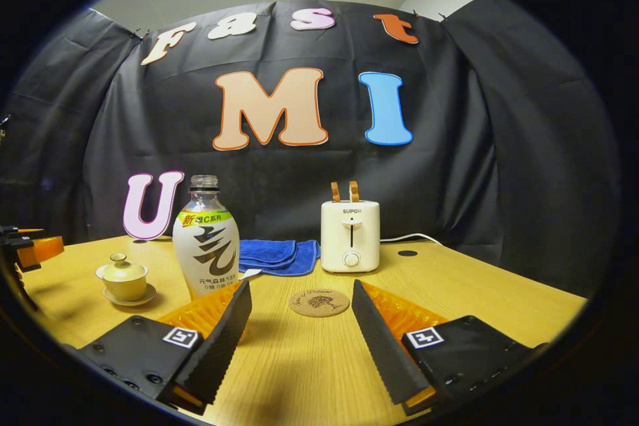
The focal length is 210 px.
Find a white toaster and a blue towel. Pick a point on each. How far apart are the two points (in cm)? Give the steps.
White toaster: at (348, 218), depth ≈ 46.3 cm
Blue towel: at (307, 251), depth ≈ 57.9 cm
Gap in the image plane ≈ 15.4 cm
Depth gap = 57.9 - 46.3 = 11.6 cm
Total distance = sqrt(gap in the image plane^2 + depth gap^2) = sqrt(15.4^2 + 11.6^2) = 19.3 cm
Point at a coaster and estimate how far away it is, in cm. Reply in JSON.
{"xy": [315, 302], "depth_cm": 31.2}
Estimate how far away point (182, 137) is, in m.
0.731
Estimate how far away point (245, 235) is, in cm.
76.9
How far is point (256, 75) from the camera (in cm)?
68.6
